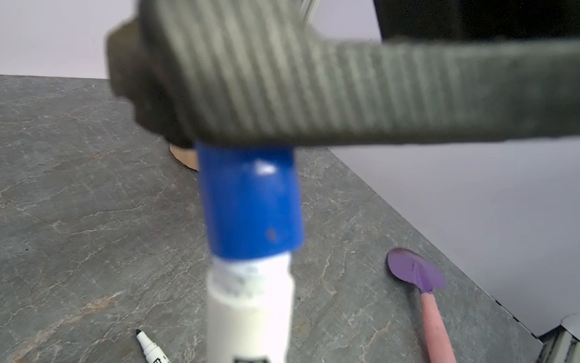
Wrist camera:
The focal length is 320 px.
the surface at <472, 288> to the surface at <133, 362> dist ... 505 millimeters
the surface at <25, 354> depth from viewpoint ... 203 millimeters
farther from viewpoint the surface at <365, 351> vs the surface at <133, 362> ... The surface at <365, 351>
